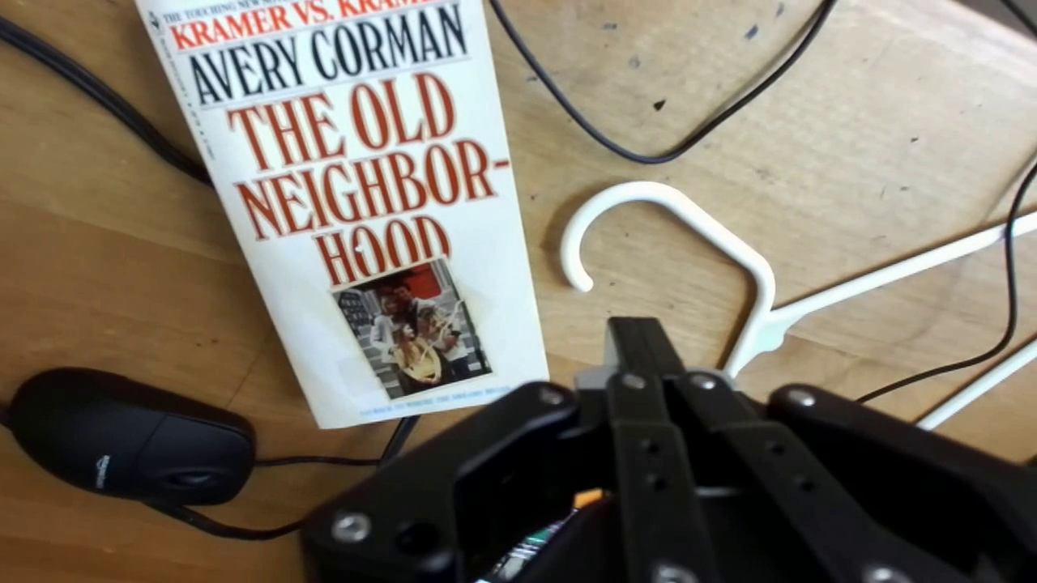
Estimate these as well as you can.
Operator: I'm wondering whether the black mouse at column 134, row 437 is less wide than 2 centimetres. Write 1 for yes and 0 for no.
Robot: 0
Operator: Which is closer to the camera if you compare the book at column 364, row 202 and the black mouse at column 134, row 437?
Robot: the book
